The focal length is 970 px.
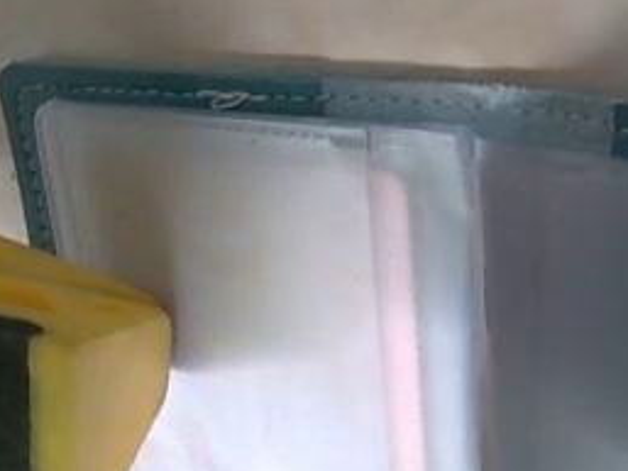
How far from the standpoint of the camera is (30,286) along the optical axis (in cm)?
13.0

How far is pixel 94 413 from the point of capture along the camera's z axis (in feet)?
0.397

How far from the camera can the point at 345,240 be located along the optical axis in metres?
0.130

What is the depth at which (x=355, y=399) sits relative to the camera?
13.6 centimetres

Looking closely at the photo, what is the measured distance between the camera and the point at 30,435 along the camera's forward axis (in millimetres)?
113

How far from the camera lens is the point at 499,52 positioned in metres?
0.116

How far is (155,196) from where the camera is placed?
0.475 feet

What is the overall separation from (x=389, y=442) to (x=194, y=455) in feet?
0.123

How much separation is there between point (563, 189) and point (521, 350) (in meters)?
0.022

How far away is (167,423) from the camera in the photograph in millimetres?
160

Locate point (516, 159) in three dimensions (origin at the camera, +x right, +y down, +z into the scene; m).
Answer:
(0.025, -0.009, 0.116)

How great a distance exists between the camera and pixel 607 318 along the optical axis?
0.376 ft

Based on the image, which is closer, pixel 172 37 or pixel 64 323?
pixel 64 323

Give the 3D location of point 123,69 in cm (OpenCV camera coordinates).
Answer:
(-2.7, -2.4, 15.0)

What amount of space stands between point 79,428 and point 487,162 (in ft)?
0.190

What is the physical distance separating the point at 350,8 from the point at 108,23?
41 millimetres

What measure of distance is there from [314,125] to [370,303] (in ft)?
0.081

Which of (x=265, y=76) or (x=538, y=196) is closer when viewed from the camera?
(x=538, y=196)

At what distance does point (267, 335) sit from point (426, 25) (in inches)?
1.96

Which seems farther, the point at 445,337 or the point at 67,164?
the point at 67,164

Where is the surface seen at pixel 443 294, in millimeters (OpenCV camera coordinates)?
(17, 8, 125)
